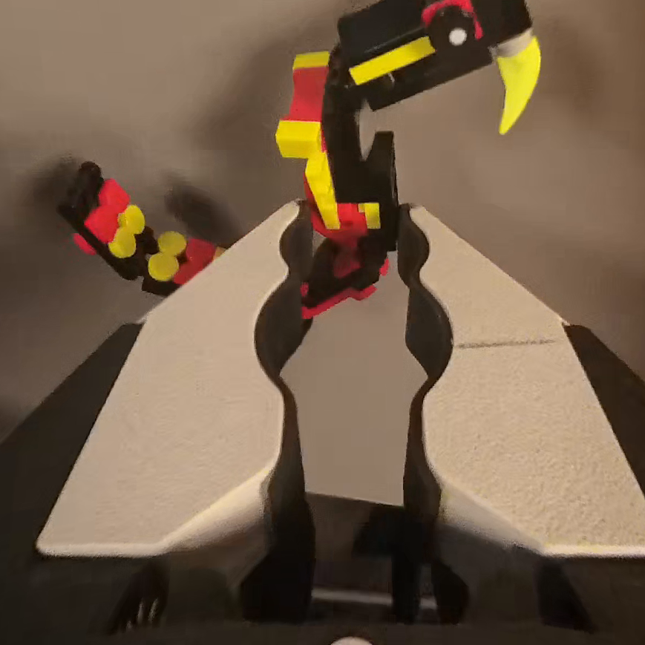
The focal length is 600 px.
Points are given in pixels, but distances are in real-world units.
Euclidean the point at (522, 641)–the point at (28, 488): 5.7 cm
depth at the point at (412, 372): 24.2 cm
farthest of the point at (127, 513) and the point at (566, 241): the point at (566, 241)
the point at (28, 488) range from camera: 7.5 cm
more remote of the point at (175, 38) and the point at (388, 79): the point at (175, 38)
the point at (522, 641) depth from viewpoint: 5.5 cm
